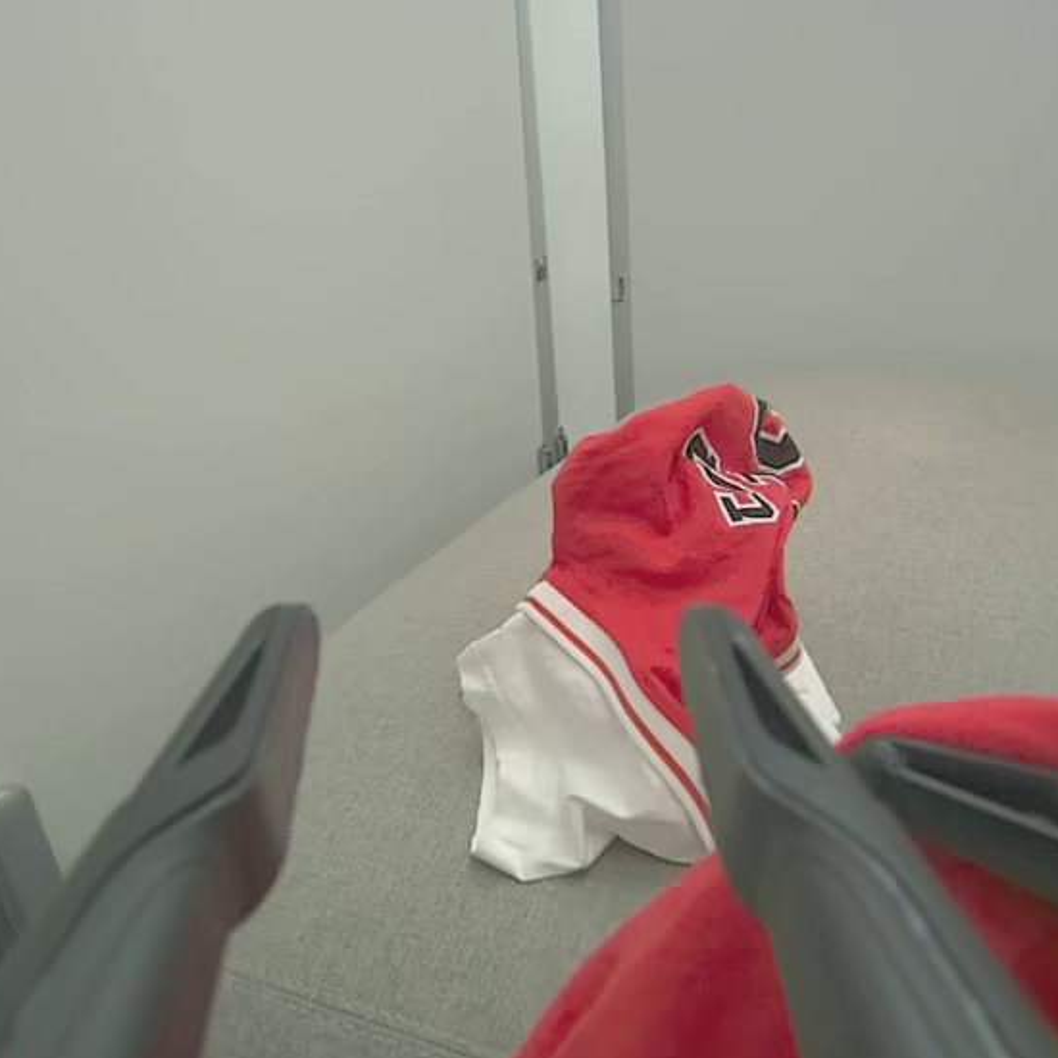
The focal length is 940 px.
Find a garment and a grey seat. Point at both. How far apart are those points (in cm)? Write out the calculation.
Garment: pixel (685, 485), depth ~ 40.9 cm
Grey seat: pixel (993, 568), depth ~ 57.4 cm
Difference across the image ~ 22.0 cm
Depth difference = 57.4 - 40.9 = 16.5 cm
Straight-line distance = sqrt(difference across the image**2 + depth difference**2) = sqrt(22.0**2 + 16.5**2) = 27.5 cm
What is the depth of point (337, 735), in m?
0.484
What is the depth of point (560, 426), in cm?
148.6
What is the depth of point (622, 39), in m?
1.221
